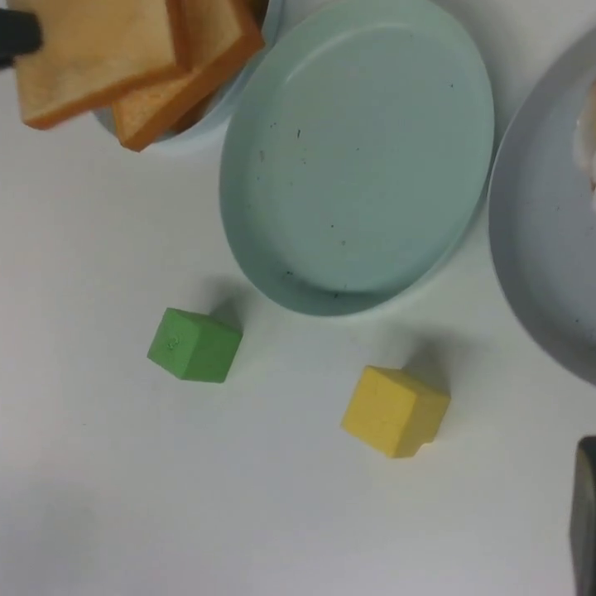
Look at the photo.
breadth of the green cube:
4.9 centimetres
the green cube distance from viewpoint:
44.5 centimetres
